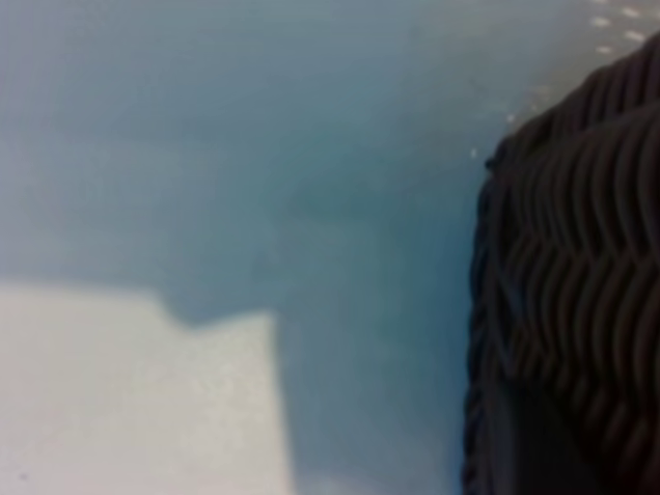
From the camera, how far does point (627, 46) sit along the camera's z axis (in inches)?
5.62

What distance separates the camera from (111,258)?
119 mm

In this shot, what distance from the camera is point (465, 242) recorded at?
0.147 m

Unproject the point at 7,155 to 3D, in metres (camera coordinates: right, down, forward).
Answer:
(-0.062, -0.018, 0.105)

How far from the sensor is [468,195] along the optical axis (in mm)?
142

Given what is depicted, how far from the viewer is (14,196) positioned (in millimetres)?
108

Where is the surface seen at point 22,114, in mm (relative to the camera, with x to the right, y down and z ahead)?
(-60, -26, 105)

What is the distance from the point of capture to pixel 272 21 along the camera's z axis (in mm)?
115

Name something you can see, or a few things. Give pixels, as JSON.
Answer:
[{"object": "basket wall", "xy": [569, 258]}]

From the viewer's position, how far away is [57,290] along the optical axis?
4.62 inches

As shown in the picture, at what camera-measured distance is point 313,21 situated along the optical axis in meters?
0.118
